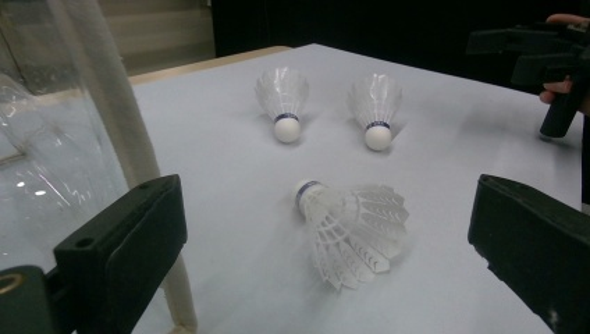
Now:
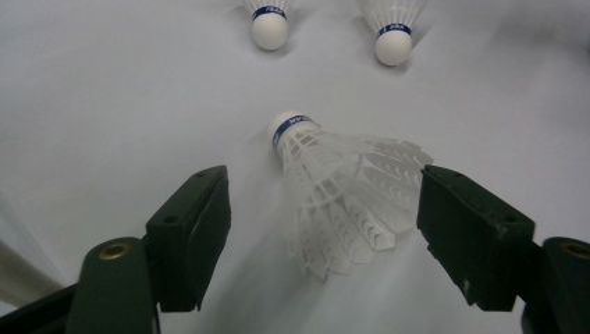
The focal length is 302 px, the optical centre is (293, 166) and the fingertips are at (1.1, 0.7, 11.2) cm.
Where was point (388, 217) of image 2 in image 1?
[382, 248]
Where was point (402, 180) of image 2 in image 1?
[388, 218]
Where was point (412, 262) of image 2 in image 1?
[404, 281]
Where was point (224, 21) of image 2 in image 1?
[252, 124]
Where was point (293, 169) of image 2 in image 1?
[312, 215]
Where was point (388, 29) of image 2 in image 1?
[373, 125]
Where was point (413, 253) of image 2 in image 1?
[405, 275]
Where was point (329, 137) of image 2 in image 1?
[335, 192]
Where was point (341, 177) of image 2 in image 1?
[346, 222]
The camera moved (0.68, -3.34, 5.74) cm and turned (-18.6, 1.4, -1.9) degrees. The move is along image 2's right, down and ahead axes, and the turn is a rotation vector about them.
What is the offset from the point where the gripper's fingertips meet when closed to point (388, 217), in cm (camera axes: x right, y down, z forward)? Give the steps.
In image 1: (382, 248)
Lens distortion: small
With the camera's turn undone = (382, 248) rotated by (18.6, -1.4, 1.9) degrees = (370, 150)
Disparity in y = 150 - 217 = -67 px
Pixels from centre = 150 - 166 = -16 px
Depth = (focal length * move down - pixels from centre * move ahead) / disparity = (302 * (-3.34) - (-16) * 5.74) / (-67) = (-1008.68 - (-91.84)) / (-67) = -916.84 / (-67) = 13.7 cm
Right of the camera = (x - centre x) * depth / focal length = (388 - 293) * 13.7 / 302 = 4.3 cm
Down from the camera = (y - centre y) * depth / focal length = (217 - 166) * 13.7 / 302 = 2.3 cm
Offset = (right, down, depth) - fingertips = (4.3, 2.3, 13.7) - (1.1, 0.7, 11.2) = (3.2, 1.6, 2.5) cm
Between the fingers? no
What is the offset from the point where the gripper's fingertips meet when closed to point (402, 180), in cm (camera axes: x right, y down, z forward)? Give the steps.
In image 1: (388, 218)
Lens distortion: small
With the camera's turn undone = (388, 218) rotated by (18.6, -1.4, 1.9) degrees = (379, 122)
Disparity in y = 122 - 180 = -58 px
Pixels from centre = 122 - 166 = -44 px
Depth = (focal length * move down - pixels from centre * move ahead) / disparity = (302 * (-3.34) - (-44) * 5.74) / (-58) = (-1008.68 - (-252.56)) / (-58) = -756.12 / (-58) = 13.0 cm
Right of the camera = (x - centre x) * depth / focal length = (402 - 293) * 13.0 / 302 = 4.7 cm
Down from the camera = (y - centre y) * depth / focal length = (180 - 166) * 13.0 / 302 = 0.6 cm
Offset = (right, down, depth) - fingertips = (4.7, 0.6, 13.0) - (1.1, 0.7, 11.2) = (3.6, -0.1, 1.8) cm
Between the fingers? no
